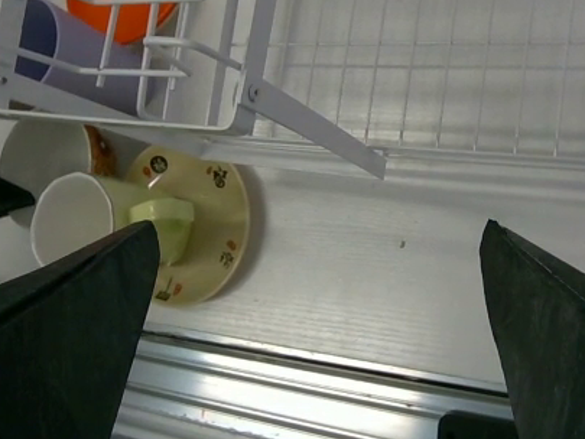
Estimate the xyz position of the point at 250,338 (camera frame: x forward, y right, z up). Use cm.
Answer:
(50.2, -3.5, -10.1)

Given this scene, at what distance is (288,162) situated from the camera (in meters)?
0.490

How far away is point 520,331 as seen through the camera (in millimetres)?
116

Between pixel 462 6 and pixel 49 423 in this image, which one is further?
pixel 462 6

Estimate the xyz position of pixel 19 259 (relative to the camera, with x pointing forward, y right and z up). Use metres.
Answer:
(0.630, -0.289, -0.041)

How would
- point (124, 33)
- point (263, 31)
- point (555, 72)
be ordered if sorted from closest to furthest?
1. point (263, 31)
2. point (555, 72)
3. point (124, 33)

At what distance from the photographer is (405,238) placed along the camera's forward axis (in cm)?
44.4

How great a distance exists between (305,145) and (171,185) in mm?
140

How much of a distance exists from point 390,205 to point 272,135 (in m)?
0.124

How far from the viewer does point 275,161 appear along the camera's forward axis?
1.627 ft

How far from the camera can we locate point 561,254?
39.4cm

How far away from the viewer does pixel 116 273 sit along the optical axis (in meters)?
0.129

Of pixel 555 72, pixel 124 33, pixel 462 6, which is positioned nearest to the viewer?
pixel 555 72

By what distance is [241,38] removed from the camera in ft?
1.693

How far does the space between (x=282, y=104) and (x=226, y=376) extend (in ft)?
1.073

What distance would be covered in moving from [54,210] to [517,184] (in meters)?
0.355

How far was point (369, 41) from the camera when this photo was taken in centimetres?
46.1

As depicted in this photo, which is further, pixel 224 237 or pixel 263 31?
pixel 224 237

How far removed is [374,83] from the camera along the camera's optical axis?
1.500 feet

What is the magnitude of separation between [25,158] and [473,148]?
441mm

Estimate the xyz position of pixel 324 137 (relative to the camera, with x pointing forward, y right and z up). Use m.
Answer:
(0.286, 0.016, 0.042)

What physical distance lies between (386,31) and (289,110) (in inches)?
9.52

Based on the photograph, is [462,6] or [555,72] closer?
[555,72]
